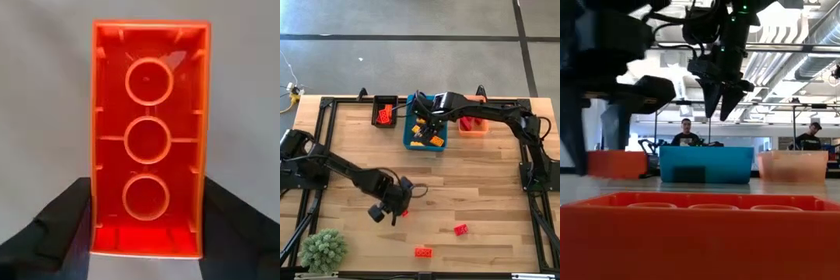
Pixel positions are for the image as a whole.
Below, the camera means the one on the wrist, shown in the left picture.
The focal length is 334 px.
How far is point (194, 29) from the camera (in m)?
0.086
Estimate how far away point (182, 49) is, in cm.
9.3
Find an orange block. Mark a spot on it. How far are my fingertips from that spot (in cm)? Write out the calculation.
Where the fingertips would meet: pixel (141, 195), depth: about 11.0 cm
Orange block: pixel (149, 140), depth: about 9.2 cm
Ahead = object depth - fingertip depth = 9.2 - 11.0 = -1.8 cm
Right of the fingertips: about 0.0 cm
Down from the fingertips: about -1.8 cm
Distance = sqrt(ahead^2 + right^2 + down^2) = sqrt((-1.8)^2 + 0.0^2 + (-1.8)^2) = 2.5 cm
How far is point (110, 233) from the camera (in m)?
0.092
